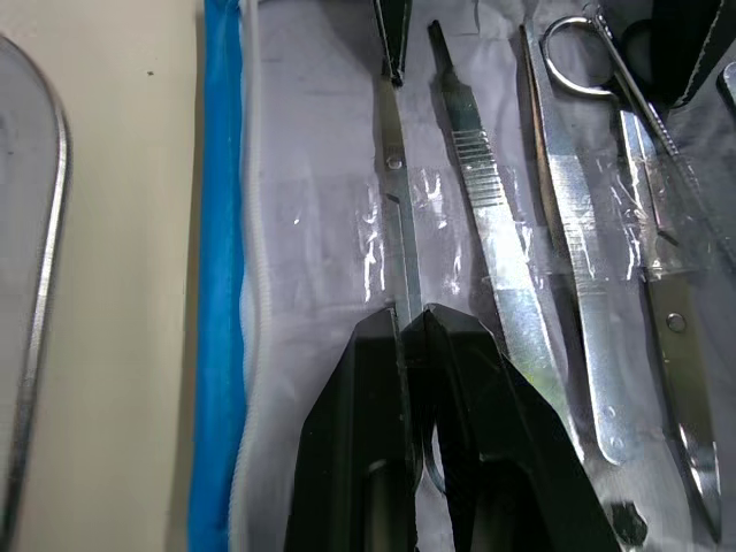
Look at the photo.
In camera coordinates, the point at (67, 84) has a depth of 132 millimetres.
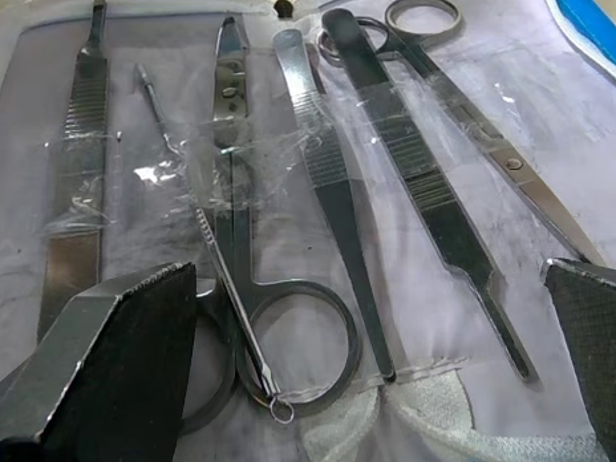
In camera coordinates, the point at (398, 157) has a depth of 122 millimetres.
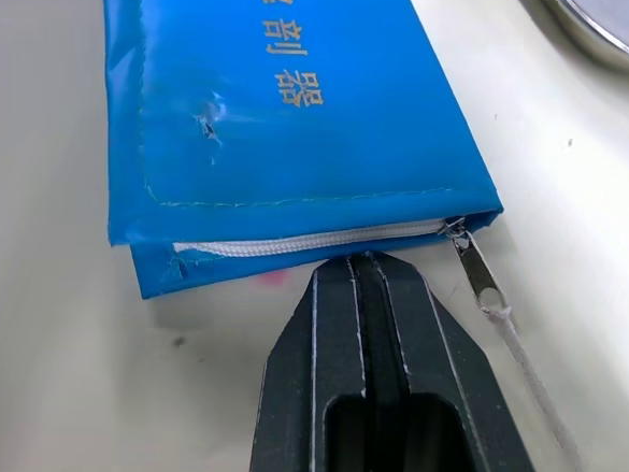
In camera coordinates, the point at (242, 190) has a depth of 87 millimetres.
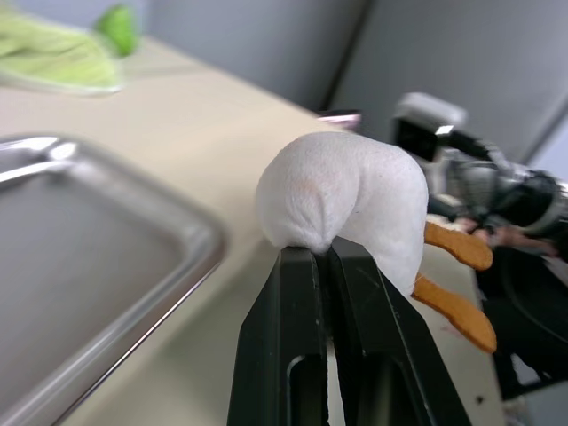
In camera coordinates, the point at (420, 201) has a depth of 114 millimetres.
